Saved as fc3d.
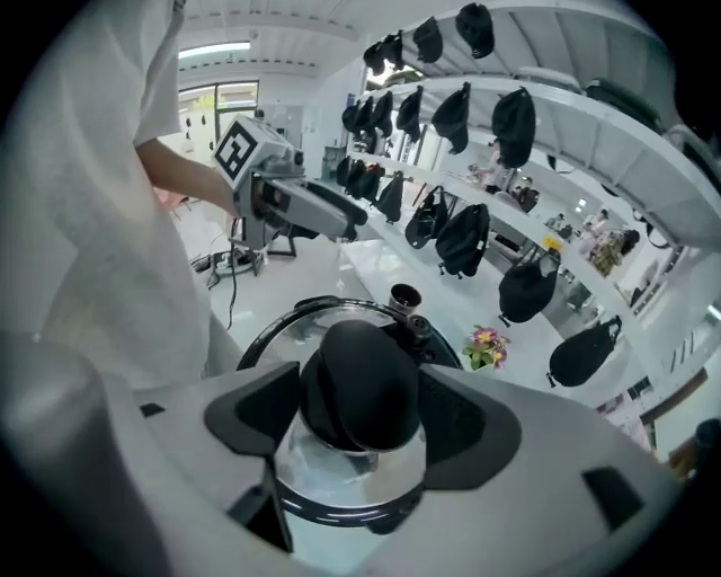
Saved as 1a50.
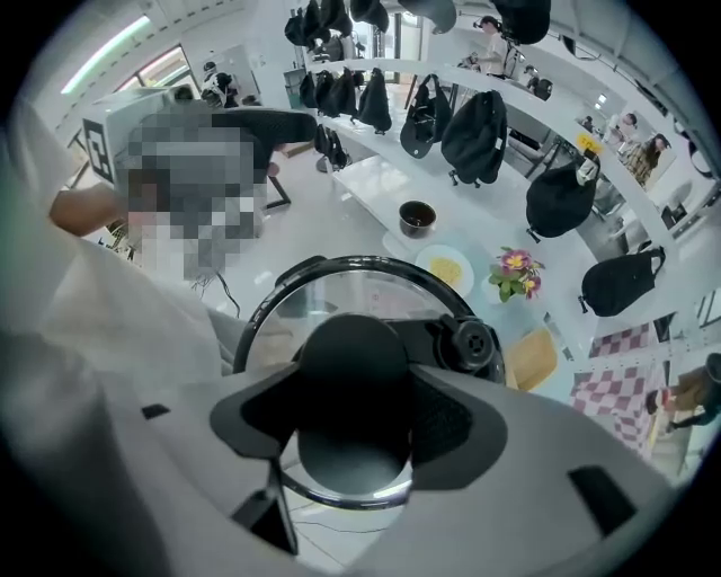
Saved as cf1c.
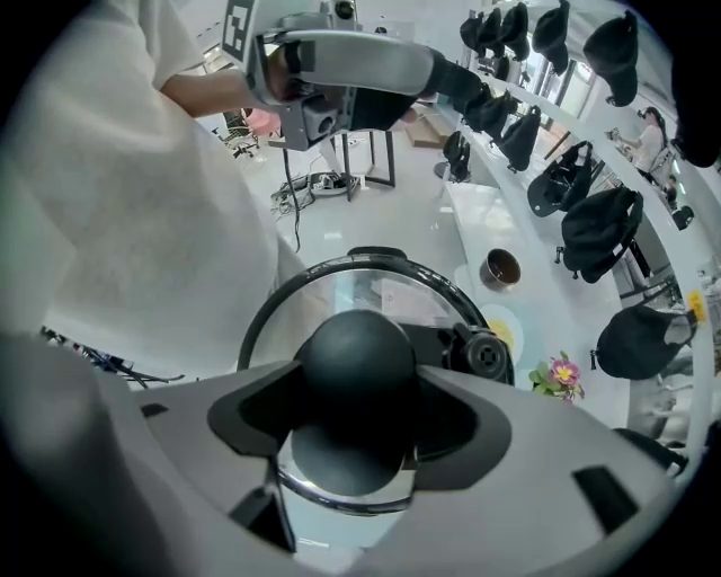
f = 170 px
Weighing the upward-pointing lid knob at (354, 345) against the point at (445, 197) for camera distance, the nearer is the upward-pointing lid knob at (354, 345).
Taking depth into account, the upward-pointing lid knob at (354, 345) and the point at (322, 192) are 1.62m apart.
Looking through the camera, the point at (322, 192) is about 1.42m away.
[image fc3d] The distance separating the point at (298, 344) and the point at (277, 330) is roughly 0.03m.
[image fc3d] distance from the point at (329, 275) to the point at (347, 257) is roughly 0.24m
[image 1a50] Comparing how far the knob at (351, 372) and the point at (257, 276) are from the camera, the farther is the point at (257, 276).
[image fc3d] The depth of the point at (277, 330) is 0.18m.
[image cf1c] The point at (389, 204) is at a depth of 1.38m.
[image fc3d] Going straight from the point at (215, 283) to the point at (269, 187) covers 1.60m.
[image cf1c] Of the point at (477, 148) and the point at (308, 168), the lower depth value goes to the point at (477, 148).
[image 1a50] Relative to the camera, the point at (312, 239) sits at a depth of 1.28m.
